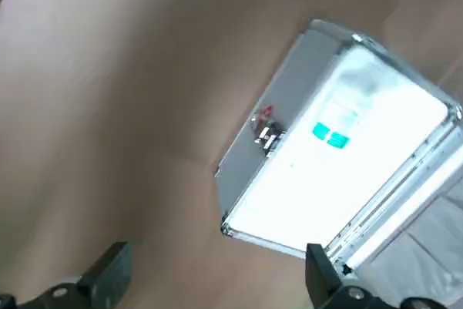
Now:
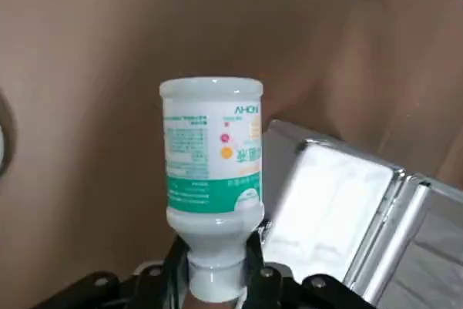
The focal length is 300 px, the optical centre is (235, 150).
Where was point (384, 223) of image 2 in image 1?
[417, 168]
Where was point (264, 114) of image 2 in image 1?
[307, 12]
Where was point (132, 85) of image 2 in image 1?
out of view
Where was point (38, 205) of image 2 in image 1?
[31, 63]
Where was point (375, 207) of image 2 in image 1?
[411, 149]
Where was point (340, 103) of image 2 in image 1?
[402, 20]
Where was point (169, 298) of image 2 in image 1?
on the gripper
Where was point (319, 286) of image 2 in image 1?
on the gripper
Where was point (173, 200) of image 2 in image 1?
moved
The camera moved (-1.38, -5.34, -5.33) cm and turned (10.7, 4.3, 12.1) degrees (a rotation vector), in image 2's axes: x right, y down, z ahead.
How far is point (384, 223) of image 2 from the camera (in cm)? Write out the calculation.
In image 1: (417, 168)
Lens distortion: small
With the camera's turn undone = (417, 168) rotated by (-10.7, -4.3, -12.1) degrees = (396, 187)
Parallax in y = 187 - 223 = -36 px
Pixels from centre = 187 - 150 = 37 px
Depth = (focal length × move down - pixels from centre × move ahead) / parallax = (300 × (-5.34) - 37 × (-5.33)) / (-36) = (-1602 - (-197.21)) / (-36) = -1404.79 / (-36) = 39.0 cm
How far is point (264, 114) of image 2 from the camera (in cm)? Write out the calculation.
In image 1: (307, 12)
Lens distortion: small
With the camera's turn undone = (307, 12) rotated by (-10.7, -4.3, -12.1) degrees = (257, 67)
Parallax in y = 67 - 114 = -47 px
Pixels from centre = 67 - 150 = -83 px
Depth = (focal length × move down - pixels from centre × move ahead) / parallax = (300 × (-5.34) - (-83) × (-5.33)) / (-47) = (-1602 - 442.39) / (-47) = -2044.39 / (-47) = 43.5 cm
